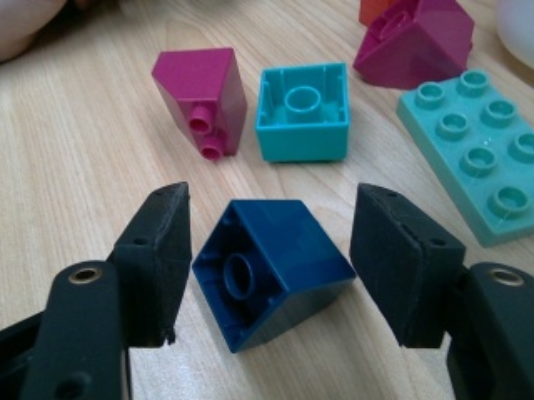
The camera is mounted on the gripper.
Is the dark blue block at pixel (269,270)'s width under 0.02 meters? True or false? false
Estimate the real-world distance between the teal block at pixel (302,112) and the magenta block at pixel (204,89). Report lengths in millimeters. 36 millimeters
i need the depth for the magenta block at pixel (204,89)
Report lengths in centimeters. 13.1 centimeters
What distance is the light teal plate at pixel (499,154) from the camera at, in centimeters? 11.8 centimeters
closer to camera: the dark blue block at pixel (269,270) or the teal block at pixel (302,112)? the dark blue block
